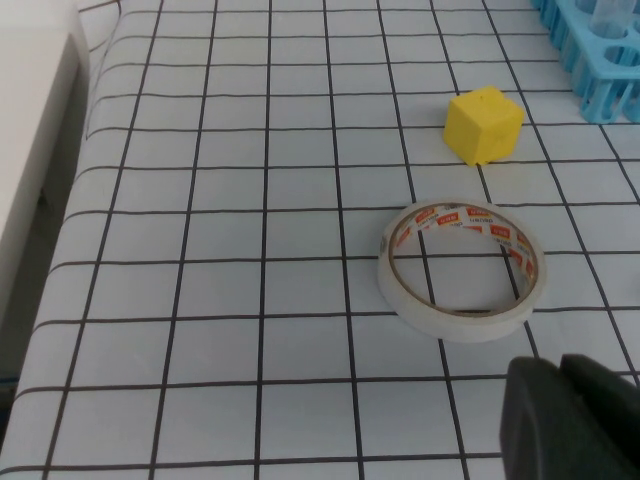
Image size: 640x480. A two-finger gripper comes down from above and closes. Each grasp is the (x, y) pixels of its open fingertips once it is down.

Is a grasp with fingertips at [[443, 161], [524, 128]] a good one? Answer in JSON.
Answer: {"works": true}

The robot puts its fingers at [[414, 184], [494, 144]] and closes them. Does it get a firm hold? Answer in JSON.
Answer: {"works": false, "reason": "finger_hits_object"}

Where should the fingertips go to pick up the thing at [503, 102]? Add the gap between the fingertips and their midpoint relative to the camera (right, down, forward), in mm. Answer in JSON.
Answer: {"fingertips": [[423, 130], [534, 146]], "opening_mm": 81, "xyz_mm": [116, -81, 455]}

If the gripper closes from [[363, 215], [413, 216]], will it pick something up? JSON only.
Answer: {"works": false, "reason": "finger_hits_object"}

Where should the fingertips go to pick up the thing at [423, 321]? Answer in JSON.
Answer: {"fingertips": [[364, 244], [413, 258]]}

